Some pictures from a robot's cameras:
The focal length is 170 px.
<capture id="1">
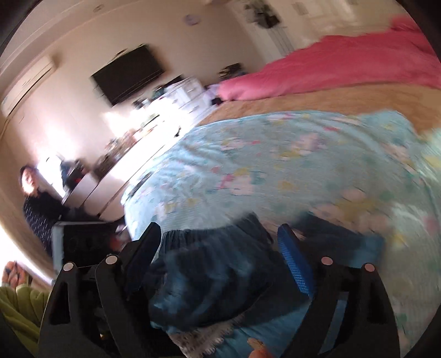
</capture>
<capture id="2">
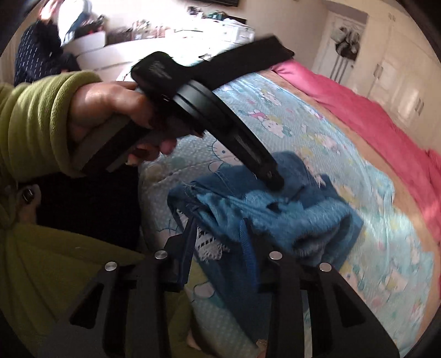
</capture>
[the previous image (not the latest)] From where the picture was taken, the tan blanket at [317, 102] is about 420 mm away.
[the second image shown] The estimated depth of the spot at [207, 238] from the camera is 159 mm.
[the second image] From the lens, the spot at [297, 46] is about 1945 mm away.
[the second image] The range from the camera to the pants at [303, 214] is 140 mm.
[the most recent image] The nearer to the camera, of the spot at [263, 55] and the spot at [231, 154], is the spot at [263, 55].
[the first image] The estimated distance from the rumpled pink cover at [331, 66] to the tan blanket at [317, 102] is 203 mm.
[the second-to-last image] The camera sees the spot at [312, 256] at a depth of 73 mm.
